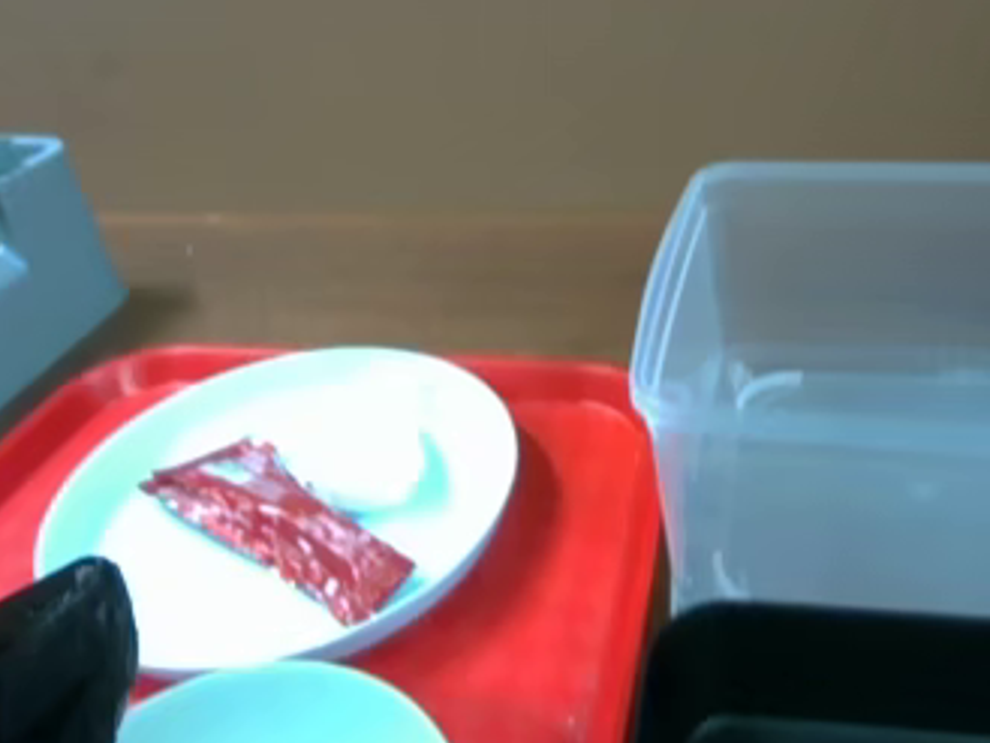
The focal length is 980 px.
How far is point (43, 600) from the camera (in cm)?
8.1
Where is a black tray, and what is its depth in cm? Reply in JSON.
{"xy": [801, 702], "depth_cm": 29.5}
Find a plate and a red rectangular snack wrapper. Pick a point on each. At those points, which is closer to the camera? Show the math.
Plate: pixel (227, 615), depth ≈ 34.6 cm
Red rectangular snack wrapper: pixel (233, 491), depth ≈ 39.0 cm
Depths: 34.6 < 39.0
Answer: plate
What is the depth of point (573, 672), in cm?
31.9
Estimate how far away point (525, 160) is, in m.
0.640
